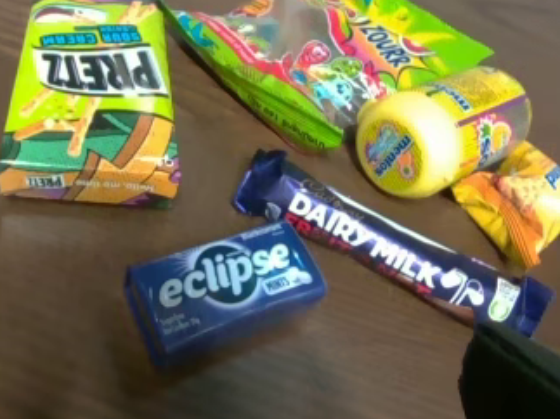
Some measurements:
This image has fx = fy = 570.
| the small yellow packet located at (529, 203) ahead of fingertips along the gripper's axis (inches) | 6.5 |
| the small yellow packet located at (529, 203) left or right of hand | right |
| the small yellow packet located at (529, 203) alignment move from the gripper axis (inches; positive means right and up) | [6.4, -2.8] |
